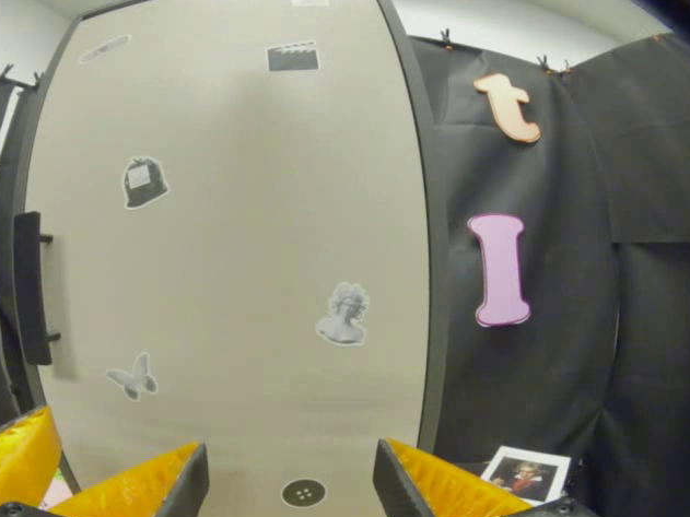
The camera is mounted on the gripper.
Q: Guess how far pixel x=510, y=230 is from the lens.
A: 0.87 m.
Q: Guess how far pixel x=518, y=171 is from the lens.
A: 0.90 m.
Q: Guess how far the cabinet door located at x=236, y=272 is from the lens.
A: 0.25 m.
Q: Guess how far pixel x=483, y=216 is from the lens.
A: 0.88 m.
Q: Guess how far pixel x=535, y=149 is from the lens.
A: 0.91 m.
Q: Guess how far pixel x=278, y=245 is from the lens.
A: 0.25 m.
